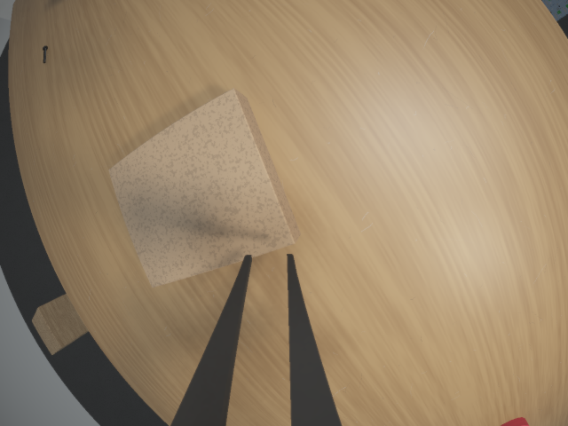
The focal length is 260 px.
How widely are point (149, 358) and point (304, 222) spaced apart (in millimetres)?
260

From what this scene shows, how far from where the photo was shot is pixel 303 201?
0.605ft

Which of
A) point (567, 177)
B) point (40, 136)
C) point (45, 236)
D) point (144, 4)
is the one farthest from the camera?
point (45, 236)

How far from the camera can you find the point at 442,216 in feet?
0.540

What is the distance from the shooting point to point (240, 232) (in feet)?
0.551

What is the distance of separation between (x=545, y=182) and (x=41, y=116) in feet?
1.994

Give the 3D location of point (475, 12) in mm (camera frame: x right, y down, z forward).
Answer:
(163, -171, 127)

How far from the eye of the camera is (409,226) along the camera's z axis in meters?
0.171

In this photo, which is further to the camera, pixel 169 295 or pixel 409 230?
pixel 169 295

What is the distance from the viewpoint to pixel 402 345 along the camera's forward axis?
0.610 ft

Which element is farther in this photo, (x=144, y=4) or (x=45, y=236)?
(x=45, y=236)

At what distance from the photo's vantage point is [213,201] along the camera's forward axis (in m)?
0.169

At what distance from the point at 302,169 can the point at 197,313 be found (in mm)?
163

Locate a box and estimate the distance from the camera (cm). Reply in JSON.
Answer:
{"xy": [203, 193], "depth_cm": 16.9}

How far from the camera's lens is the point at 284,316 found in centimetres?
20.3

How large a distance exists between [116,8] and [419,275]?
42.4 cm

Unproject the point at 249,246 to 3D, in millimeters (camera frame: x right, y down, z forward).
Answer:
(-23, 22, 168)

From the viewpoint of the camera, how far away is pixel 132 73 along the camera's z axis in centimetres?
19.8
